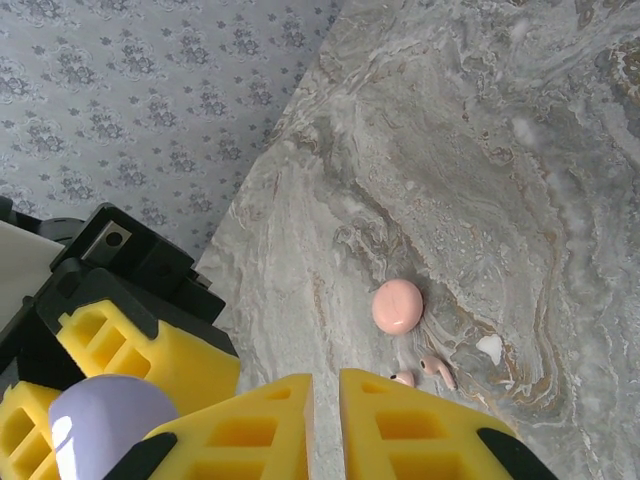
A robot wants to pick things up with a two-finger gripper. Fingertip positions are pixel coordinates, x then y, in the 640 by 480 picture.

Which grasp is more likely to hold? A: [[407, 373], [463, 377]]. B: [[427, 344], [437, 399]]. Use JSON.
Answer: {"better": "B", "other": "slips"}

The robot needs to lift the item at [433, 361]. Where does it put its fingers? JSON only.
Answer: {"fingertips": [[428, 389], [445, 346]]}

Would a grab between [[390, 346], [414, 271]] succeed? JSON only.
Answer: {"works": true}

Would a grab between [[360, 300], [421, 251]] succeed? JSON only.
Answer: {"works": false, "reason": "slips"}

